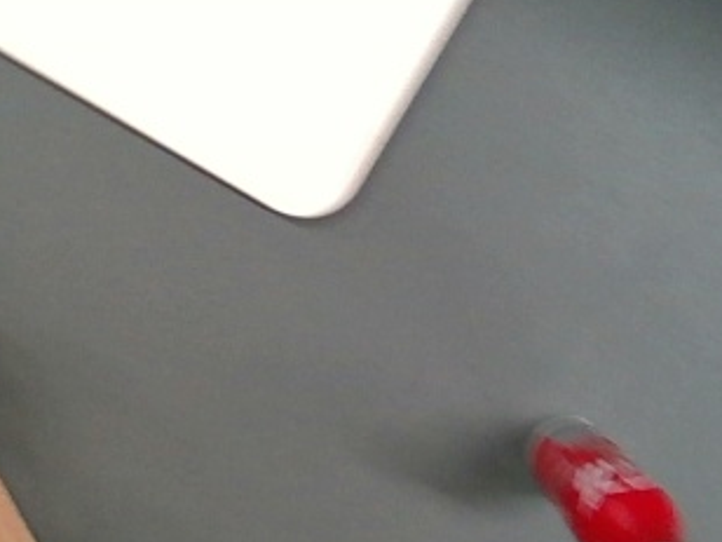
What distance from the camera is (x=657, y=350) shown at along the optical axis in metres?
0.581

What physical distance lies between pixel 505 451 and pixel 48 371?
0.975 ft

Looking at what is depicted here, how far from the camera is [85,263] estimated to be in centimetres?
55.1

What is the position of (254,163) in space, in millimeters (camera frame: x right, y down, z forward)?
(-65, -64, 549)

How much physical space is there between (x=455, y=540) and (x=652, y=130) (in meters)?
0.283

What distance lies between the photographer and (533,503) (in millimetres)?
589

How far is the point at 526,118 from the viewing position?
55.7 cm

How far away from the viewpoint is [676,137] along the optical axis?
1.851 feet

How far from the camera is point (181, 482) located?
57.3cm

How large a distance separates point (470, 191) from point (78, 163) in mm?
238

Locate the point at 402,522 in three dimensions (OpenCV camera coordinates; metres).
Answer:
(0.026, 0.164, 0.585)

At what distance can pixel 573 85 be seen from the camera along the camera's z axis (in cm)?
55.6

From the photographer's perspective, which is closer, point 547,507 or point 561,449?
point 561,449

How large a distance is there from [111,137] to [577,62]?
0.919 feet

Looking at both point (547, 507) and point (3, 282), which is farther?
point (547, 507)

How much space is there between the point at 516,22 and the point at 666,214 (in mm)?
147

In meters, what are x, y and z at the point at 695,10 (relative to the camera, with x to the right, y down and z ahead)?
(0.191, -0.149, 0.555)

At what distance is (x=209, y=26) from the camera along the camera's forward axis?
21.18 inches

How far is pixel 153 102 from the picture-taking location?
1.772 ft

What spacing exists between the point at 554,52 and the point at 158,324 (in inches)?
11.35
